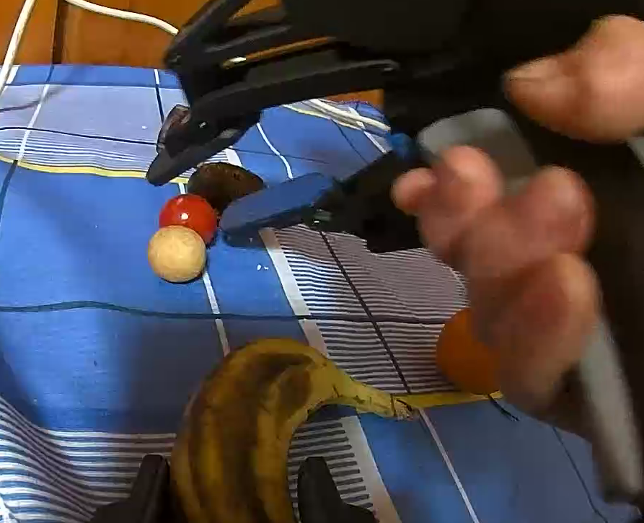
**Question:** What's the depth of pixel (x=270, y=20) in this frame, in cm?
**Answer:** Approx. 10.7 cm.

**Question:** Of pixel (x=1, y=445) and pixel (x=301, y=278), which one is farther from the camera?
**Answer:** Pixel (x=301, y=278).

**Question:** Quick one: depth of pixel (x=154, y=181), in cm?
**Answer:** Approx. 16.9 cm.

